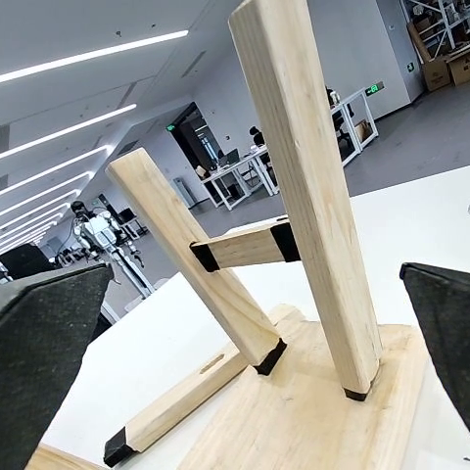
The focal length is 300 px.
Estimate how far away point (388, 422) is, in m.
0.173
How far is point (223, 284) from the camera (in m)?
0.255
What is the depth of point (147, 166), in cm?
25.3
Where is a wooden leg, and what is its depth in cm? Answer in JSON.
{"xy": [272, 29], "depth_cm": 11.1}
